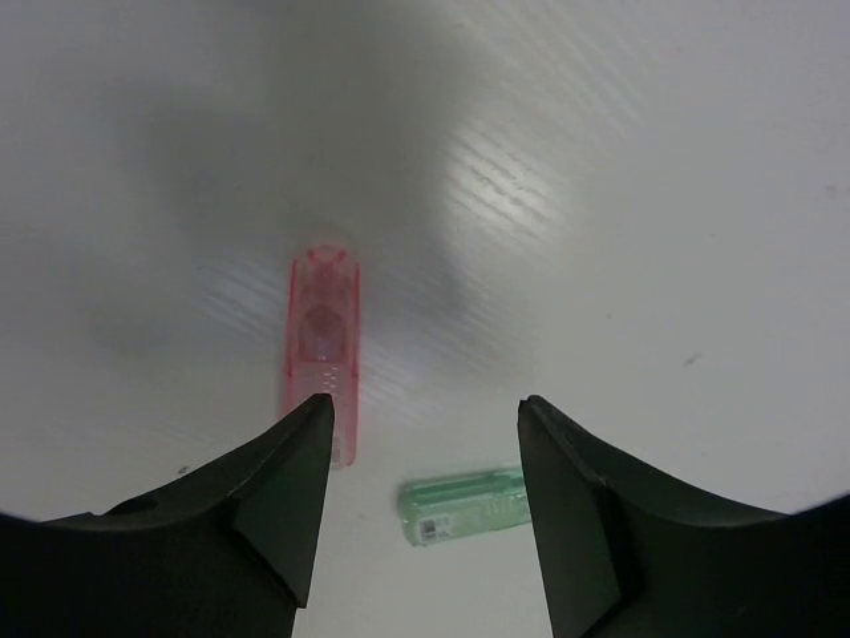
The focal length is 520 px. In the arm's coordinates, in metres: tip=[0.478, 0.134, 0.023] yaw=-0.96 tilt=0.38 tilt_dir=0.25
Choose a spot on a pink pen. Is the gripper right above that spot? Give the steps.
Pink pen: at (323, 322)
Going straight down, the gripper lands at: (409, 334)
Error right in the picture: about -0.028 m
Error up in the picture: about 0.009 m
Picture right, in the arm's axes = (cos(yaw), sin(yaw)) = (cos(-0.96), sin(-0.96)) = (0.574, -0.819)
Picture up, in the arm's axes = (-sin(yaw), cos(yaw)) = (0.819, 0.574)
Move = error right * picture right + error up * picture up = -0.028 * (0.574, -0.819) + 0.009 * (0.819, 0.574) = (-0.009, 0.028) m
New position = tip + move = (0.478, 0.134) + (-0.009, 0.028) = (0.469, 0.162) m
Distance to move = sqrt((-0.009)^2 + 0.028^2) = 0.029 m
Lined up (within 0.02 m)? 0.029 >= 0.02, so no
